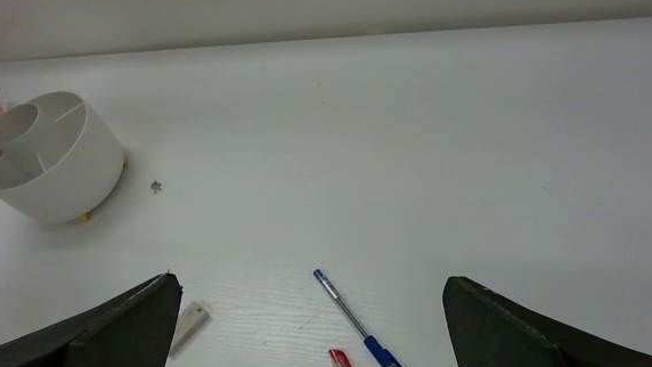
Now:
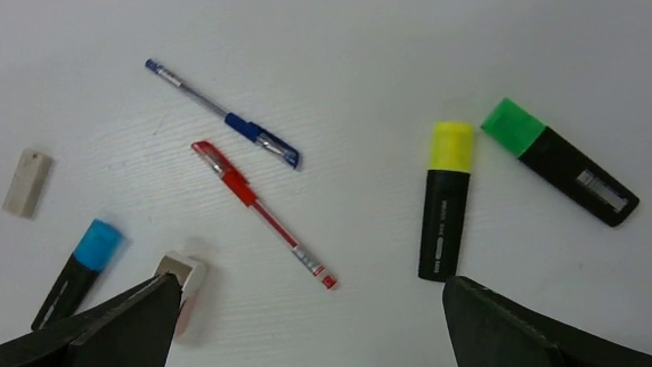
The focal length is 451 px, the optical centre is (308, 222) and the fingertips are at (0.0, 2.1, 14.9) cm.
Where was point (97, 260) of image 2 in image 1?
out of view
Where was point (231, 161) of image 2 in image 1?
out of view
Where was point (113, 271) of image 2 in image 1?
out of view
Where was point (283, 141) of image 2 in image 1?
out of view
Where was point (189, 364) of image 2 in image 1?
out of view
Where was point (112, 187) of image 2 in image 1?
[247, 358]
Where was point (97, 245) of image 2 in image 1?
out of view
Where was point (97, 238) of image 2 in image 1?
out of view
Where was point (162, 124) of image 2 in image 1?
[309, 322]
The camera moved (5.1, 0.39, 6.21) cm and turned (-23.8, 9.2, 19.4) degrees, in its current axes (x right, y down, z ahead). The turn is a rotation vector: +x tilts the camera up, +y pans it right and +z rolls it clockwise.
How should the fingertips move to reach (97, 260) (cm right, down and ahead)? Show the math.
Same point in image 1: out of view, so can't triangulate
Depth by eye ≈ 34.0 cm
Right of the camera = (x - centre x) · depth / focal length = (97 - 308) · 34.0 / 451 = -15.9 cm
Down from the camera = (y - centre y) · depth / focal length = (260 - 222) · 34.0 / 451 = 2.9 cm
Offset = (right, down, depth) - fingertips = (-15.9, 2.9, 34.0) - (0.0, 2.1, 14.9) = (-15.9, 0.8, 19.1) cm
Would closing now pinch that exact spot? no
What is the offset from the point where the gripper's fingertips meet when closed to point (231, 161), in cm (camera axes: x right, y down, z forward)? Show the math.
Same point in image 1: out of view, so can't triangulate
Depth by eye ≈ 33.6 cm
Right of the camera = (x - centre x) · depth / focal length = (231 - 308) · 33.6 / 451 = -5.7 cm
Down from the camera = (y - centre y) · depth / focal length = (161 - 222) · 33.6 / 451 = -4.5 cm
Offset = (right, down, depth) - fingertips = (-5.7, -4.5, 33.6) - (0.0, 2.1, 14.9) = (-5.7, -6.6, 18.7) cm
Would closing now pinch that exact spot? no
